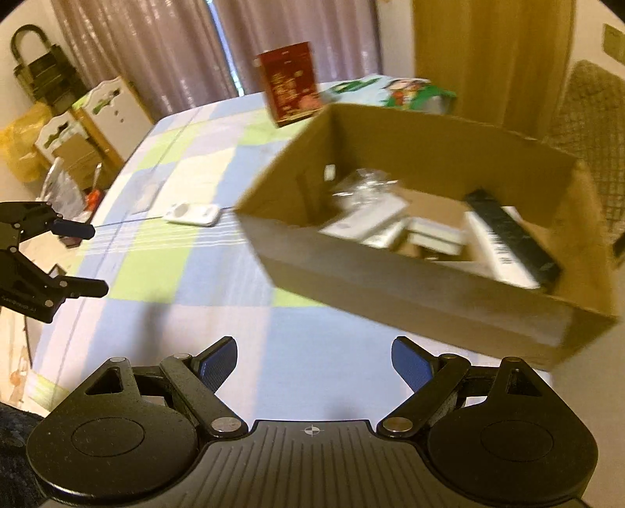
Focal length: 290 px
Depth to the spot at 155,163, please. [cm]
It's roughly 56.8 centimetres from the lens.
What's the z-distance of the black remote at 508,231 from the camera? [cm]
Roughly 26.7 centimetres from the viewpoint.
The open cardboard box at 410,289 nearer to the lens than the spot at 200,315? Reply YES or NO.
YES
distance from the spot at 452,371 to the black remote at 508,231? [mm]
Close to 266 millimetres.
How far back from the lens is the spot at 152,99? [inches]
Somewhere near 54.4 inches.
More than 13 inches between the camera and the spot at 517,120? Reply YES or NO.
YES
